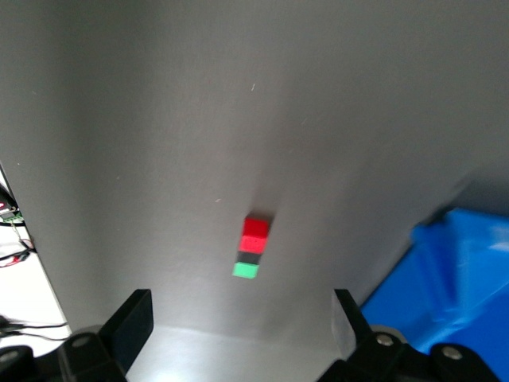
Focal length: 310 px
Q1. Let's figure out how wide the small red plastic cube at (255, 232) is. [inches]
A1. 1.5

